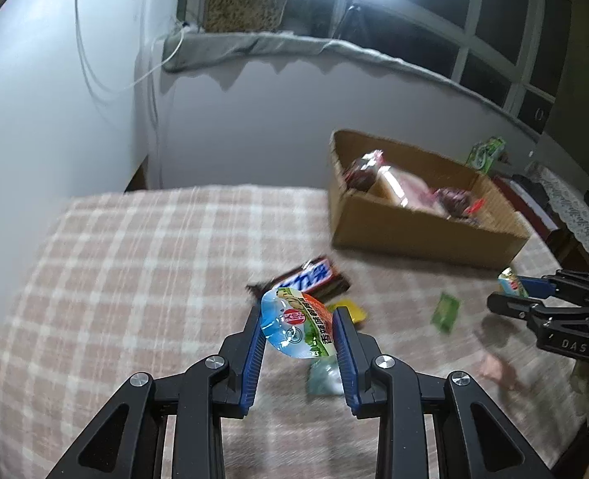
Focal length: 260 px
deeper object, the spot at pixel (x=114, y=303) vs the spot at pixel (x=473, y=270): spot at pixel (x=473, y=270)
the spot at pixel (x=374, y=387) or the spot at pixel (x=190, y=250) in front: spot at pixel (x=374, y=387)
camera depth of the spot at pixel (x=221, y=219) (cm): 25
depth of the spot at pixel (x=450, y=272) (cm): 24
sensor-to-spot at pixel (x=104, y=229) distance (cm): 22
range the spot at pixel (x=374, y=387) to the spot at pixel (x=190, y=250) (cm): 20
